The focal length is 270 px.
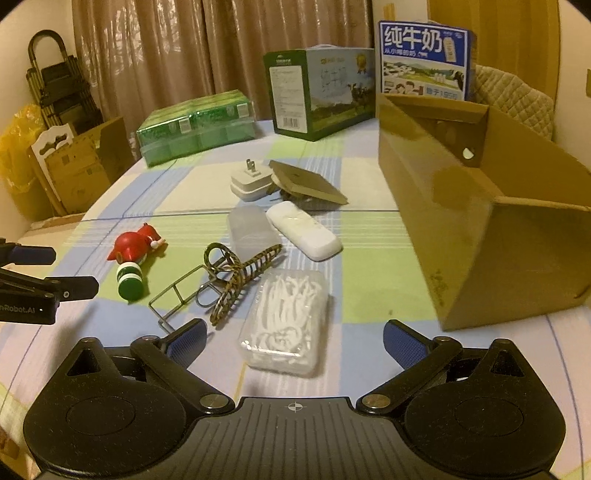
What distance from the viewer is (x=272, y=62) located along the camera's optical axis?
1.575ft

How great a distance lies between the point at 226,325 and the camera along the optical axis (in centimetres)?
23.8

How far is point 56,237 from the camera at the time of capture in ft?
3.089

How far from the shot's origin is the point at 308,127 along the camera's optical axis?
0.534m

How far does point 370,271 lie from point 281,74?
0.461 meters

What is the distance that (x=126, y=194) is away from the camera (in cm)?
47.5

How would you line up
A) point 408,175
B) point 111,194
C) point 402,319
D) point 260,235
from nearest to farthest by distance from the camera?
point 402,319
point 408,175
point 260,235
point 111,194

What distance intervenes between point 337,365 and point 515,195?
1.249ft

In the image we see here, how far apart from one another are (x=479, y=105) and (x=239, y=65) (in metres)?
1.327

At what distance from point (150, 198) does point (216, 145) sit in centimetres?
21.4

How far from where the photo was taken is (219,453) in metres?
0.041

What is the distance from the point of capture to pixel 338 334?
221 mm

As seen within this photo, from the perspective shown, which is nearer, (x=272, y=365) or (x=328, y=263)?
(x=272, y=365)

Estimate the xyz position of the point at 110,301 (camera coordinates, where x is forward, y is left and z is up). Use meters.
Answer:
(0.268, 0.213, -0.053)

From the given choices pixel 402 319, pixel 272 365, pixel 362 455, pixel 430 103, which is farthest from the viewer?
pixel 430 103

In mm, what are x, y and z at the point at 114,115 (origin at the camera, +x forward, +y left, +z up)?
(1439, 1244, 980)

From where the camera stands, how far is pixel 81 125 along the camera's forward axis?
1285 mm

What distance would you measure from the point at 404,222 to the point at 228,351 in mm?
248

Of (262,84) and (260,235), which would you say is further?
(262,84)

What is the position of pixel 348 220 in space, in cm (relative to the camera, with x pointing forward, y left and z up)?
(33.9, -6.8, 4.4)

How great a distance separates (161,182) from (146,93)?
4.532 feet

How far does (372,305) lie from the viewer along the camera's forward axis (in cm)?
24.0
